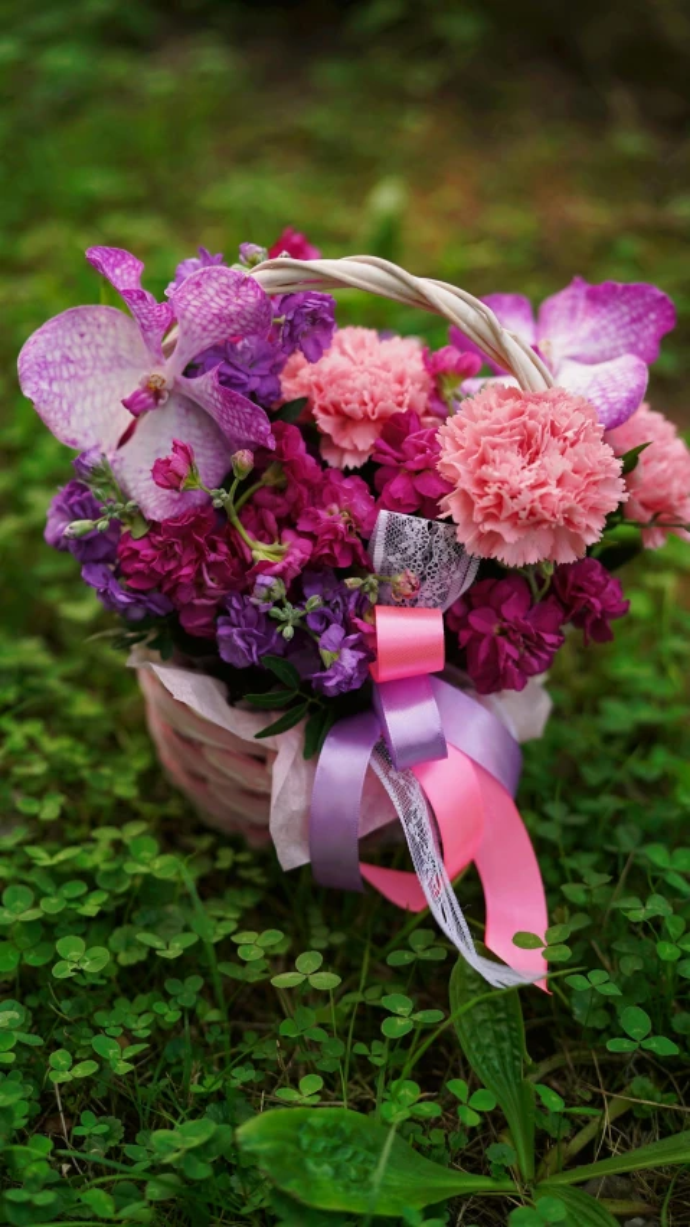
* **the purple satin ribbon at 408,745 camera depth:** 59 cm.
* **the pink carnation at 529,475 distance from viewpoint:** 56 cm.
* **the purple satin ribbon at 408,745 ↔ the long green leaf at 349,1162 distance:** 14 cm.
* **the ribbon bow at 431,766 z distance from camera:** 60 cm.
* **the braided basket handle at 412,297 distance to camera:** 58 cm.
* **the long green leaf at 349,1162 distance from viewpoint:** 54 cm.
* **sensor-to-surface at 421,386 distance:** 63 cm.
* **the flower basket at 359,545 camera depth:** 59 cm.
